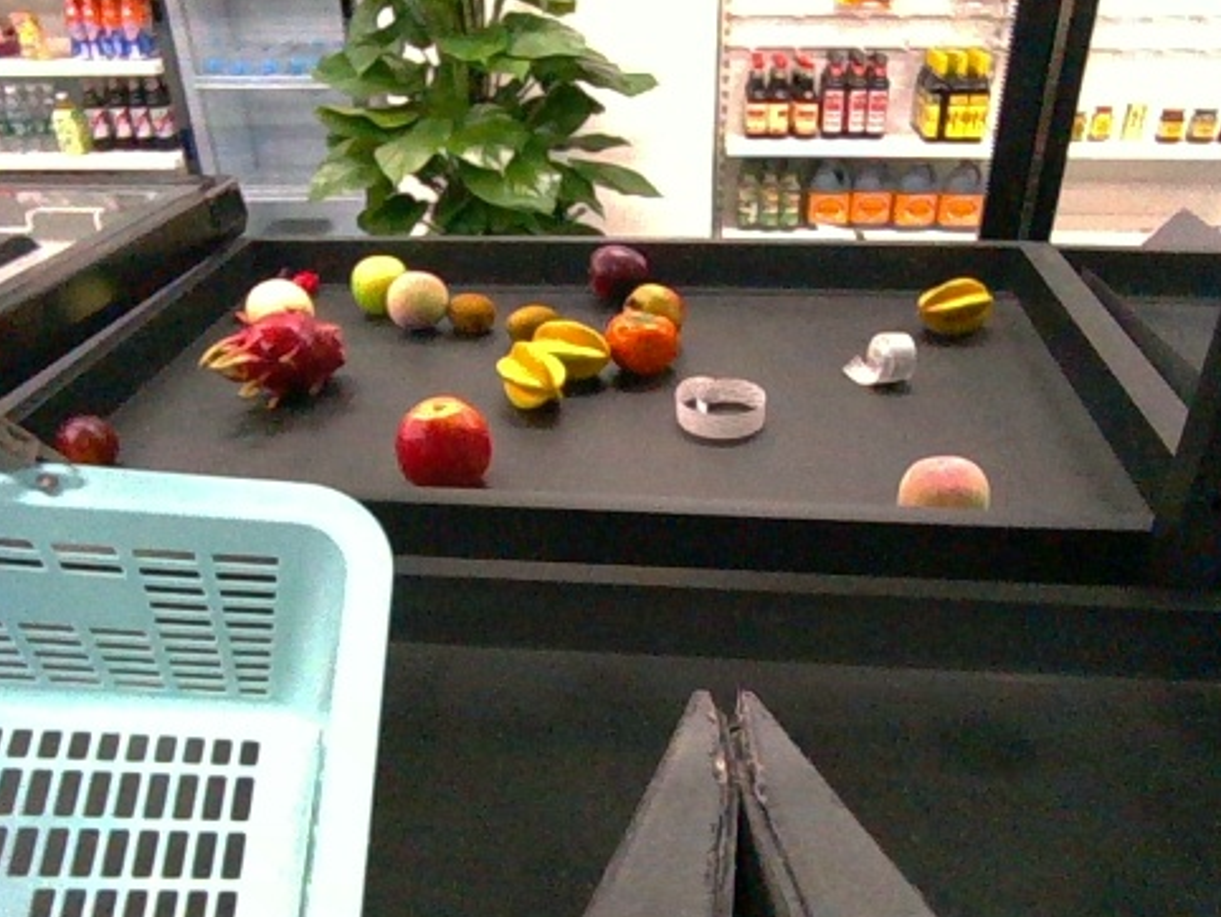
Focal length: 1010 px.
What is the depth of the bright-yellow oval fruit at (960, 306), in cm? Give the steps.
Real size ~ 9.2 cm
Endpoints: (926, 323), (990, 292)
Apparent size = sqrt((990 - 926)**2 + (323 - 292)**2) = 71 px
Distance from the camera = focal length * real size / apparent size = 1010 * 9.2 / 71 = 130.9 cm
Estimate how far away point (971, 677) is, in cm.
78.8
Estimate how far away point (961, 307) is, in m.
1.338
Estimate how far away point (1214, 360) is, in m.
0.724
